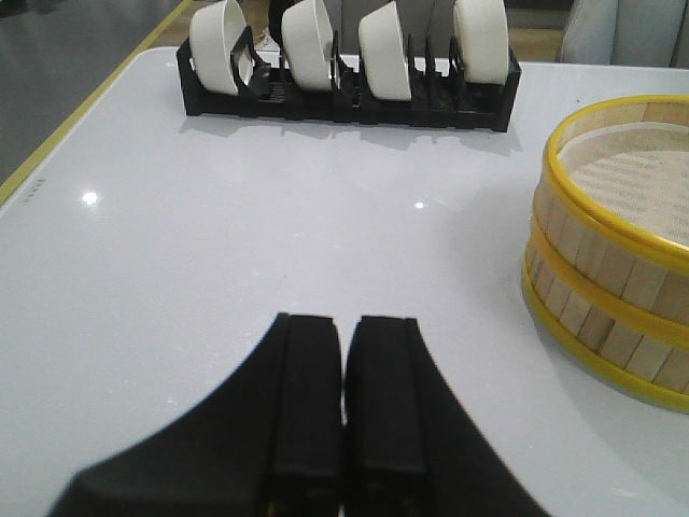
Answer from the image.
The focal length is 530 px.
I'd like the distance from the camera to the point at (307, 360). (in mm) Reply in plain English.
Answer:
The point at (307, 360) appears at a camera distance of 100 millimeters.
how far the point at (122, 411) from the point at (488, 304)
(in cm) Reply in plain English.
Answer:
In the real scene, the point at (122, 411) and the point at (488, 304) are separated by 28.5 centimeters, point to point.
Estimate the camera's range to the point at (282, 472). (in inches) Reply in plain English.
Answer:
The distance between the lens and the point at (282, 472) is 2.9 inches.
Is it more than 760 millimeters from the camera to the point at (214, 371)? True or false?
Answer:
False
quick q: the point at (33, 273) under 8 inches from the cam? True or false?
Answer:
False
